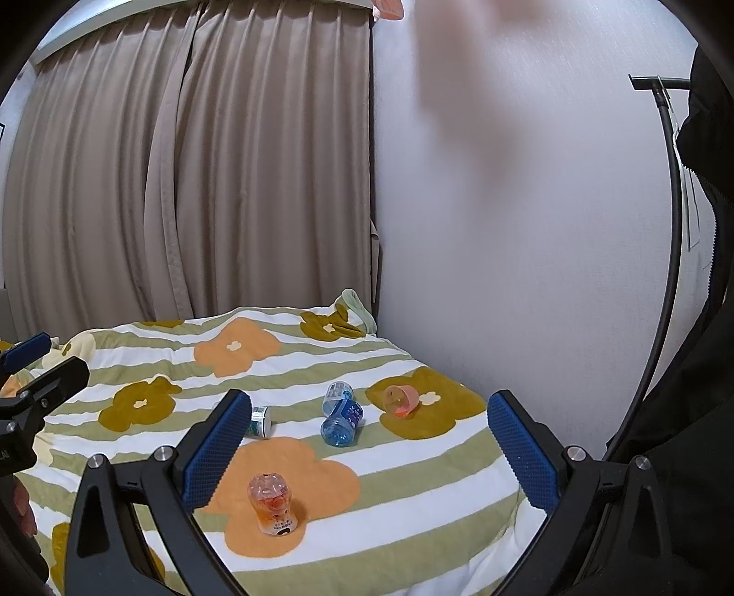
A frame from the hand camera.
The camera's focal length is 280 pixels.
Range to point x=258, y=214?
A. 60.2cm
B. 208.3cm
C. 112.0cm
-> C
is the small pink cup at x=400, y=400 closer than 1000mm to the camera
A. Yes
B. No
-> A
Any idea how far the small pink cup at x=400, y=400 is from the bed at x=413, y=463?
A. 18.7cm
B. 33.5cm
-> A
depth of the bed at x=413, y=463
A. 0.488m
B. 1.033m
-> A
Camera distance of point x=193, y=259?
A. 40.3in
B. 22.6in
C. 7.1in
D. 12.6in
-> A
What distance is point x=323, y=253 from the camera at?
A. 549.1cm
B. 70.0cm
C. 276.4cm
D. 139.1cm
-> D
